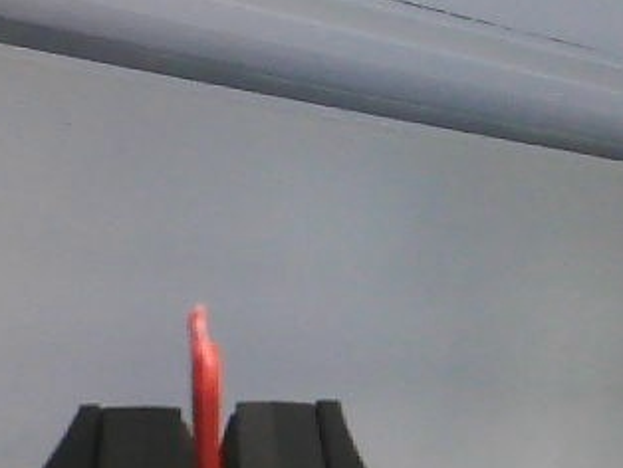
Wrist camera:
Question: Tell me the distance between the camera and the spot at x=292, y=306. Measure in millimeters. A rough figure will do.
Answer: 590

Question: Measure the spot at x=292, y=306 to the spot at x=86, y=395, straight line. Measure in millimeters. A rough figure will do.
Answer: 136

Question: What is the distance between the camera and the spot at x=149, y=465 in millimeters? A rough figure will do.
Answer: 98

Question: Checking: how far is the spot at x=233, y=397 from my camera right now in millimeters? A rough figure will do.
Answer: 572

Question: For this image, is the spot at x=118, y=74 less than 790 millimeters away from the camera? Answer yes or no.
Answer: Yes

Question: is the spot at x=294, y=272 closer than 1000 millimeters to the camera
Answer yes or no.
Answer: Yes

